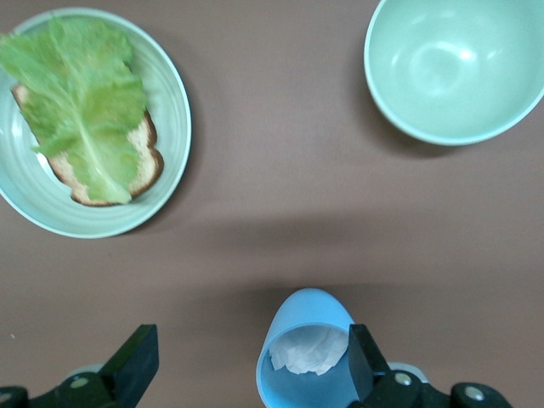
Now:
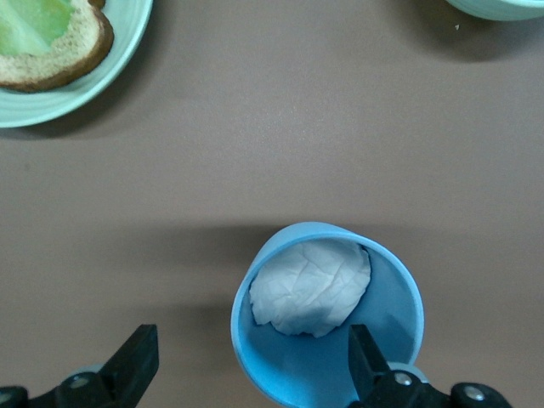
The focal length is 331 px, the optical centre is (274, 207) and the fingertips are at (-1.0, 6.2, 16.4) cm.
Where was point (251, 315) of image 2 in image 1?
[270, 363]
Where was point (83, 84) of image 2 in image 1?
[145, 198]
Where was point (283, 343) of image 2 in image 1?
[294, 380]
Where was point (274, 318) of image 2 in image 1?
[287, 362]
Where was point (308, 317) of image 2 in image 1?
[312, 360]
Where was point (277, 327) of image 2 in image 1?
[290, 369]
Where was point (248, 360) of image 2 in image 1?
[267, 396]
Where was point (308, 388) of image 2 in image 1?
out of view
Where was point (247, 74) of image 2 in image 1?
[258, 179]
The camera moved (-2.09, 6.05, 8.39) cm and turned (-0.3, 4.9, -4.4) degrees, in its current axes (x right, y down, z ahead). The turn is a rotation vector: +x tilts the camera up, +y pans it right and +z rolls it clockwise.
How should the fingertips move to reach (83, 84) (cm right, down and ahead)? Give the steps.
Match in image 1: (145, 198)
Lens distortion: small
With the camera's turn undone = (145, 198) rotated by (0.3, -4.9, 4.4) degrees = (112, 185)
Parallax in y = 185 - 84 = 101 px
Pixels from centre = 185 - 207 = -22 px
Depth = (focal length * move down - pixels from centre * move ahead) / parallax = (331 * 6.05 - (-22) * 8.39) / 101 = (2002.55 - (-184.58)) / 101 = 2187.13 / 101 = 21.7 cm
Right of the camera ~ -12.7 cm
Down from the camera ~ -8.1 cm
Offset = (right, down, depth) - fingertips = (-12.7, -8.1, 21.7) - (-1.0, 6.2, 16.4) = (-11.7, -14.3, 5.3) cm
Between the fingers? no
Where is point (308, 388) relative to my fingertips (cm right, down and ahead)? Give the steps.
Match in image 1: out of view, so can't triangulate
Depth by eye ~ 15.6 cm
Right of the camera = (x - centre x) * depth / focal length = (308 - 274) * 15.6 / 331 = 1.6 cm
Down from the camera = (y - centre y) * depth / focal length = (388 - 207) * 15.6 / 331 = 8.5 cm
Offset = (right, down, depth) - fingertips = (1.6, 8.5, 15.6) - (-1.0, 6.2, 16.4) = (2.6, 2.3, -0.8) cm
Between the fingers? no
